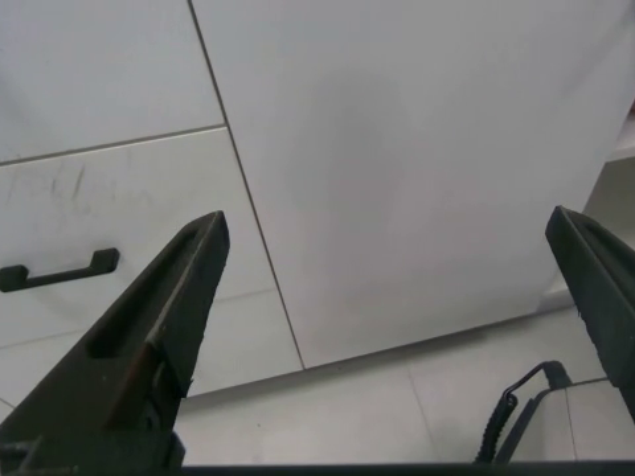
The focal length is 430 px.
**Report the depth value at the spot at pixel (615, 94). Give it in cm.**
Approximately 38.8 cm.

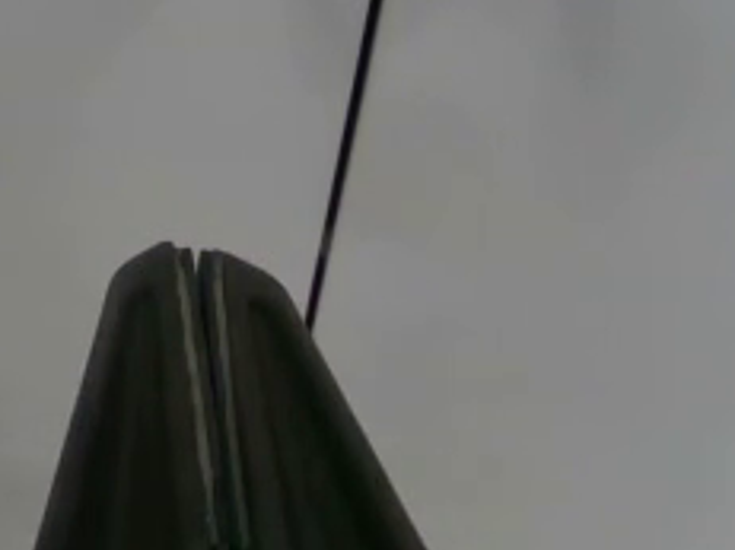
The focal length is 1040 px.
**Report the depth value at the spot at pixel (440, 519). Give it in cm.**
Approximately 55.3 cm.

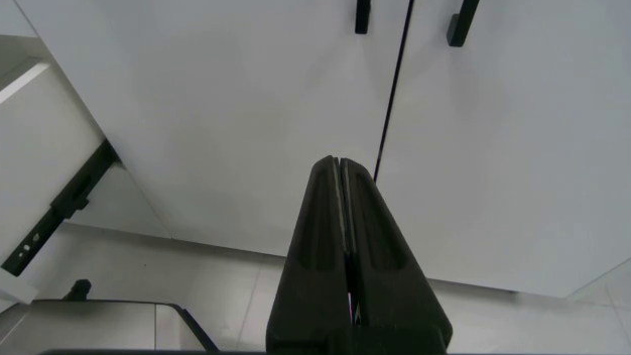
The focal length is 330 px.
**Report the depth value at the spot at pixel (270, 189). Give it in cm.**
Approximately 48.4 cm.

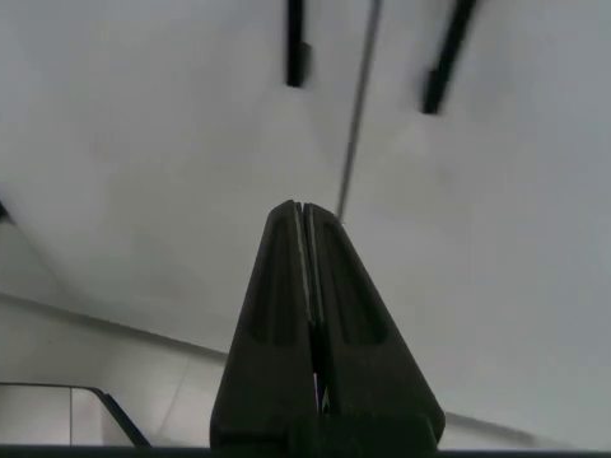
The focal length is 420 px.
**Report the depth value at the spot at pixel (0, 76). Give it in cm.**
Approximately 29.0 cm.

